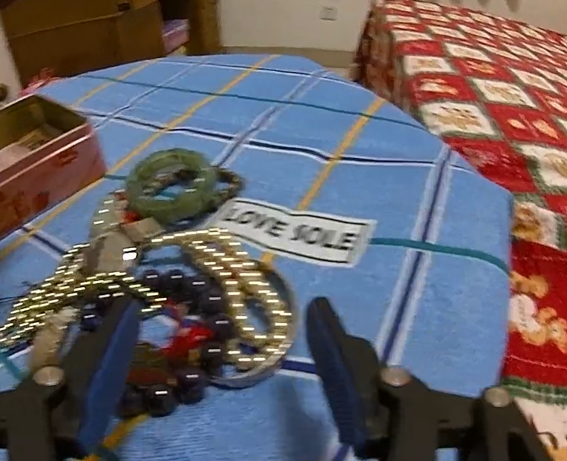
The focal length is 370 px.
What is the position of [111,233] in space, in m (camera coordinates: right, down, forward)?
(-0.099, 0.003, 0.199)

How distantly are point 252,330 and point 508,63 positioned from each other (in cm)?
64.0

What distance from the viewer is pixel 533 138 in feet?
1.045

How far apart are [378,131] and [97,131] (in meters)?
0.264

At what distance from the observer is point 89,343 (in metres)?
0.082

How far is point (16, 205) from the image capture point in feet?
0.699

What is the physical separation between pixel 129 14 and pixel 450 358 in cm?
133.4

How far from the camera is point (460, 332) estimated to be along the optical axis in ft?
0.488

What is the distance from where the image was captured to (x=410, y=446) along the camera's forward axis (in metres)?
0.060

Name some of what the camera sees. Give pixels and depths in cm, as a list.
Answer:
- brown cabinet (108, 21): 99.8 cm
- blue plaid cloth (289, 459): 11.6 cm

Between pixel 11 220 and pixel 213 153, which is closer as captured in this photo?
pixel 11 220

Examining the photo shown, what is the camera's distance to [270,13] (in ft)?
6.437

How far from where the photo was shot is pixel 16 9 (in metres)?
0.951

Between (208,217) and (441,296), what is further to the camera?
(208,217)

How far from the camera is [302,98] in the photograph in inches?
13.53

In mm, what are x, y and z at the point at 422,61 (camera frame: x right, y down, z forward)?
(229, -256, 512)

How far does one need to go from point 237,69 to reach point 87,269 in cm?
31.7

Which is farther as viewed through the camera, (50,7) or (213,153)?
(50,7)
